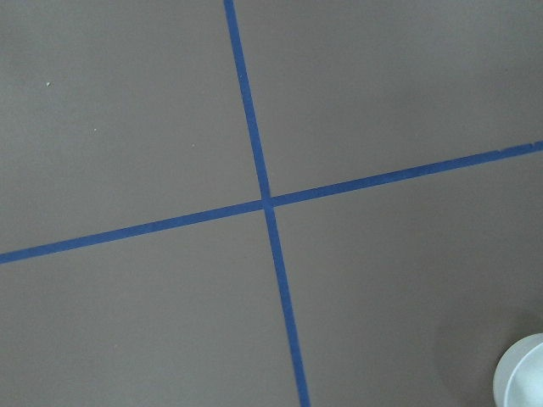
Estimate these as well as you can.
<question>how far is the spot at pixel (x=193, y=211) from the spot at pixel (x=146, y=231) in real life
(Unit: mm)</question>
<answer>Around 53 millimeters.</answer>
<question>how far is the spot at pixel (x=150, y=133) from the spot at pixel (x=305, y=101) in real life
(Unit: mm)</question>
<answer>Around 165 millimeters.</answer>
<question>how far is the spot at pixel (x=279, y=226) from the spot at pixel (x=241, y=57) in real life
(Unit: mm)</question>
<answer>Around 180 millimeters.</answer>
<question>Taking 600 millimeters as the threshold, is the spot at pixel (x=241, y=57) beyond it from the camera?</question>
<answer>No</answer>
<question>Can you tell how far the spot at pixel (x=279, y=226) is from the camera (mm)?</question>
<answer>401 millimeters from the camera.</answer>
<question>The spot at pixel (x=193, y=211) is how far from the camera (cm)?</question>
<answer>Somewhere near 40.6 centimeters.</answer>
